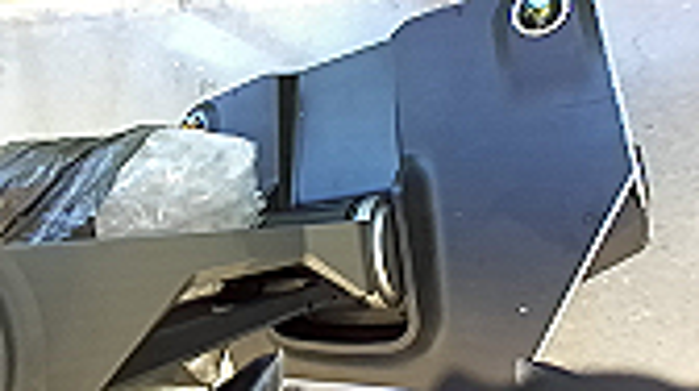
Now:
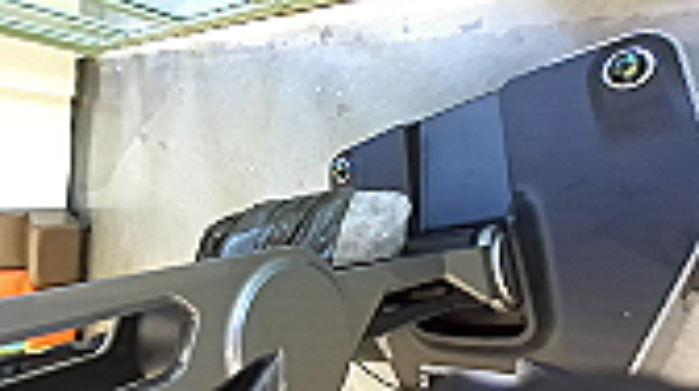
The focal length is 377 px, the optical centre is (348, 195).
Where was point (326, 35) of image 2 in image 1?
[185, 1]
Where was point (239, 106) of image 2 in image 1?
[77, 86]
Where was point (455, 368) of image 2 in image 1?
[321, 375]
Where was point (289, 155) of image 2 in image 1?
hidden
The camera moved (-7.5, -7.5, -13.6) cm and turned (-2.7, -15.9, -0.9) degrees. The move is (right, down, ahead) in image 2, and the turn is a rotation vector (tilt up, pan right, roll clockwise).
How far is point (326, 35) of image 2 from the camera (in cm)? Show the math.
Match in image 1: (185, 1)
Lens distortion: small
Corrected for the turn = (185, 1) rotated by (2.7, 15.9, 0.9) degrees = (299, -8)
Parallax in y = -8 - 35 = -43 px
Pixels from centre = -8 - 195 = -203 px
Depth = (focal length · move down - pixels from centre · move ahead) / parallax = (377 · (-7.5) - (-203) · (-13.6)) / (-43) = (-2827.5 - 2760.8) / (-43) = -5588.3 / (-43) = 130.0 cm
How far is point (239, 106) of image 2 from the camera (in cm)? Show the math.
Match in image 1: (77, 86)
Lens distortion: small
Corrected for the turn = (77, 86) rotated by (2.7, 15.9, 0.9) degrees = (211, 80)
Parallax in x = 211 - 239 = -28 px
Pixels from centre = 211 - 348 = -137 px
Depth = (focal length · move right - pixels from centre · move ahead) / parallax = (377 · (-7.5) - (-137) · (-13.6)) / (-28) = (-2827.5 - 1863.2) / (-28) = -4690.7 / (-28) = 167.5 cm
